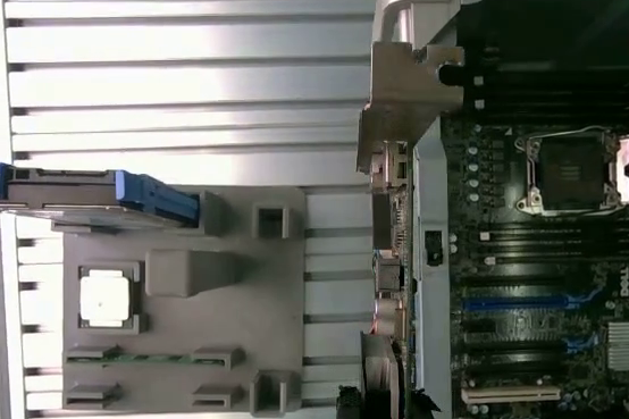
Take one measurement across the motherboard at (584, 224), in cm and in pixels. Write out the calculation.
True size ≈ 30.3 cm
Opposite edges: (582, 80), (588, 413)
Size in the image = √((588 - 582)² + (413 - 80)²) = 333 px
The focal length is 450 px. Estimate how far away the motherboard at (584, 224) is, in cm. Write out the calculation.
Distance = focal length × true size / size in the image = 450 × 30.3 / 333 = 40.9 cm
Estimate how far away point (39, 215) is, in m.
0.286
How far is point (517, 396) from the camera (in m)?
0.396
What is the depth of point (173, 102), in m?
0.412
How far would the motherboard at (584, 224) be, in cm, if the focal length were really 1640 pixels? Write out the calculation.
Distance = focal length × true size / size in the image = 1640 × 30.3 / 333 = 149.2 cm
